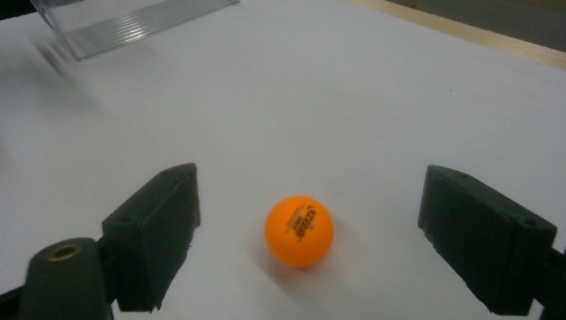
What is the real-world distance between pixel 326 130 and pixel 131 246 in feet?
0.71

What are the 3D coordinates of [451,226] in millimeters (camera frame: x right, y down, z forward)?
(48, 19, 82)

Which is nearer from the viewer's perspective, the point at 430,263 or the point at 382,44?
the point at 430,263

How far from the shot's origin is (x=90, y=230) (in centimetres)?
20.0

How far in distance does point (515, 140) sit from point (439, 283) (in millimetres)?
158

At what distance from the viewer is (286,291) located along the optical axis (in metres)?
0.17

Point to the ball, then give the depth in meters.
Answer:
[298,231], 0.151 meters

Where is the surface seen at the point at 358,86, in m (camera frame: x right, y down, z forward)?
(0.079, -0.077, 0.303)

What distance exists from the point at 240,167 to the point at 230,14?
30.1 cm

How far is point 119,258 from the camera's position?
2.53 inches

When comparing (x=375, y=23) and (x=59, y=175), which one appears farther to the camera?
(x=375, y=23)

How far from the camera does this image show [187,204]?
0.282ft

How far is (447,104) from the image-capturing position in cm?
28.0

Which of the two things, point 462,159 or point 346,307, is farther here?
point 462,159

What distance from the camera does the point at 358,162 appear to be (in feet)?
0.77

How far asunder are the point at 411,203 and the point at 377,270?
0.06 meters

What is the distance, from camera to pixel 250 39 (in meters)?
0.38

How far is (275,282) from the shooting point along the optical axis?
17.5cm
